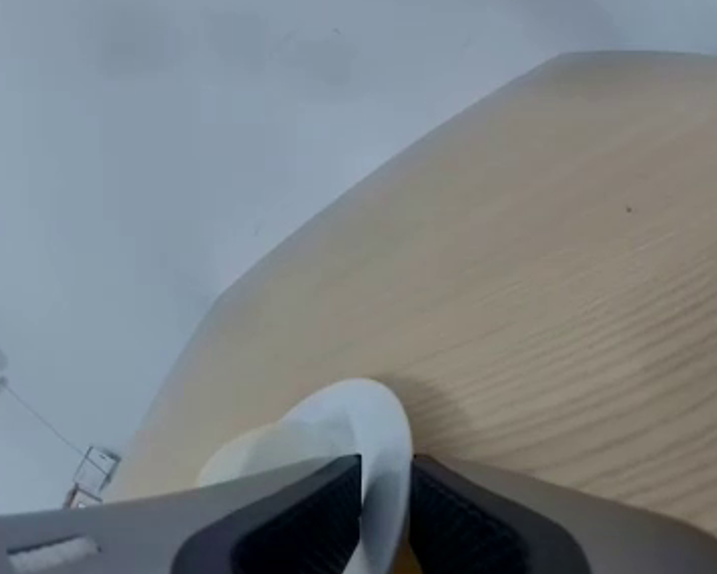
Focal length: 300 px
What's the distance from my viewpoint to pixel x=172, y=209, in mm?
672mm
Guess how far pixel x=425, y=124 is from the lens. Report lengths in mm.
526mm
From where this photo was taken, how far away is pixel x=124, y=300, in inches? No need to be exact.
33in
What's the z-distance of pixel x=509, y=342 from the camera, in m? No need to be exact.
0.12m
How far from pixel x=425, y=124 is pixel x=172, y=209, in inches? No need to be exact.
23in
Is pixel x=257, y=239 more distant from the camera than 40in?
no
